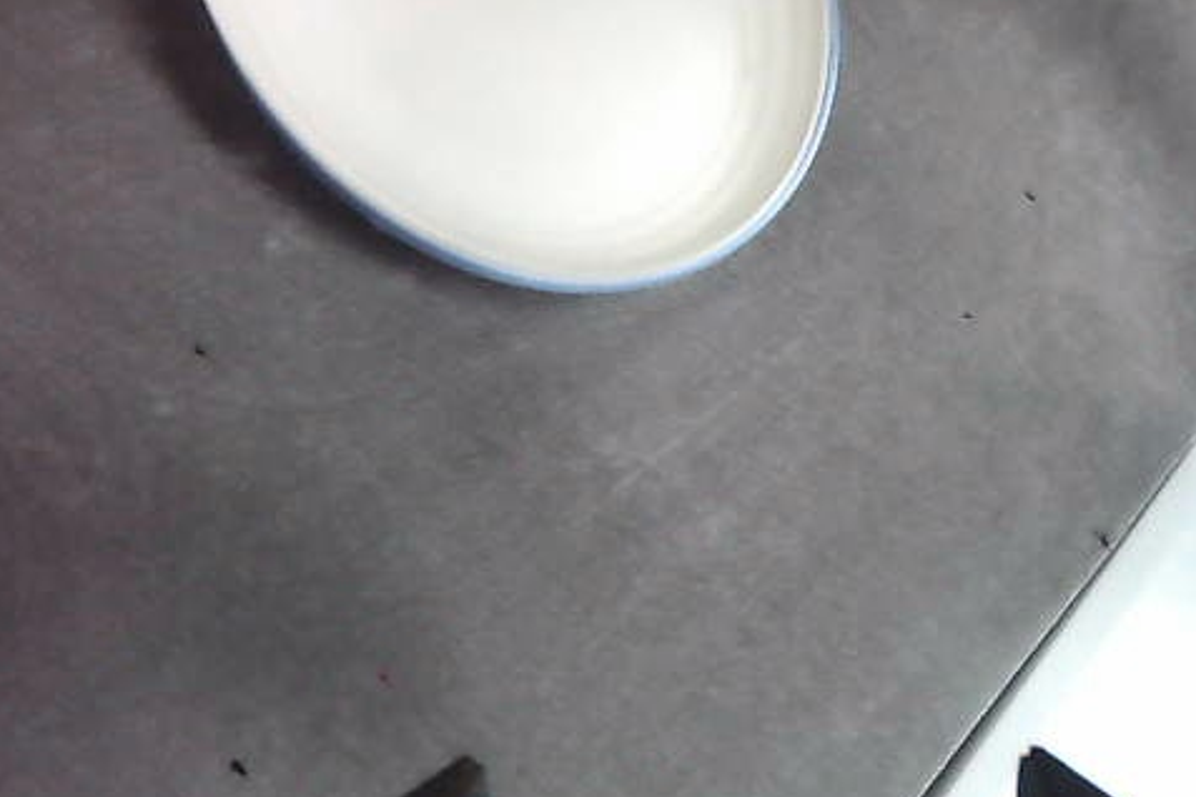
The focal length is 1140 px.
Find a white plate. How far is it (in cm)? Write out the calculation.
Pixel: (572, 98)
Opposite edges: (262, 100), (831, 100)
Size in the image = 831 - 262 = 569 px
Actual size ≈ 20.2 cm
Depth = focal length · actual size / size in the image = 1140 · 20.2 / 569 = 40.5 cm
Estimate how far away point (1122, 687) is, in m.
0.433
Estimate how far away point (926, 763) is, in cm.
38.7
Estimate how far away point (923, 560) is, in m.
0.416
